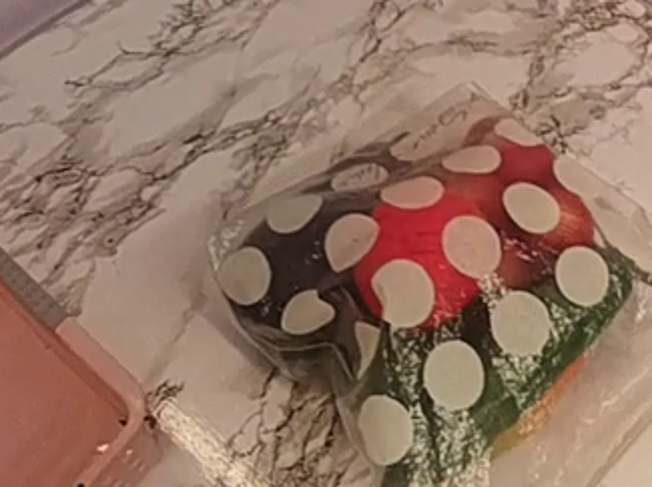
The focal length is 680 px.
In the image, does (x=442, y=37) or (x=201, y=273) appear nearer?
(x=201, y=273)

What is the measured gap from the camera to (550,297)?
299 mm

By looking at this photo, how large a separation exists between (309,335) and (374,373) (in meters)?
0.044

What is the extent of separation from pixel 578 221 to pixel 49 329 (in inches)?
10.49

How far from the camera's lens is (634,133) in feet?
1.564

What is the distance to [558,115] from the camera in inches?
19.03

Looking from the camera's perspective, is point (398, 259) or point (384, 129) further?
point (384, 129)

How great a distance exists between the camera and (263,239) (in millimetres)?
332

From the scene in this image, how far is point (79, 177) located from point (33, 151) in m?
0.048

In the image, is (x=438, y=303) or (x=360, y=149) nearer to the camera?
(x=438, y=303)

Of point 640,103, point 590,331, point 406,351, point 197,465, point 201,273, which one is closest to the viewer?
point 406,351

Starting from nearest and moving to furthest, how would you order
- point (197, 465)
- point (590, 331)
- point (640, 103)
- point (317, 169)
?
point (590, 331) → point (197, 465) → point (317, 169) → point (640, 103)

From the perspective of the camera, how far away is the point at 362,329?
29.0 cm

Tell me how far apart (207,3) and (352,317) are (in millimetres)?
359

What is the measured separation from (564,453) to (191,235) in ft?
0.865

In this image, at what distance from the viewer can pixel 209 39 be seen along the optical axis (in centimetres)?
51.9

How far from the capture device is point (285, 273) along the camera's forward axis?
320 millimetres

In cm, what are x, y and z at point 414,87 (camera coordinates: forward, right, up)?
(49.5, 6.6, 11.7)

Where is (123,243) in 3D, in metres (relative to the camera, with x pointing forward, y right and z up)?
(0.424, -0.131, -0.001)

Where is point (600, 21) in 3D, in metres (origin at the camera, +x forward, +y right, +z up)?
(0.543, 0.243, 0.195)

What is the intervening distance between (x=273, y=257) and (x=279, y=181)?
13.3 cm

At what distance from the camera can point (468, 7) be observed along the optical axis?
1.784 ft

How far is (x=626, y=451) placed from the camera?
0.357 metres
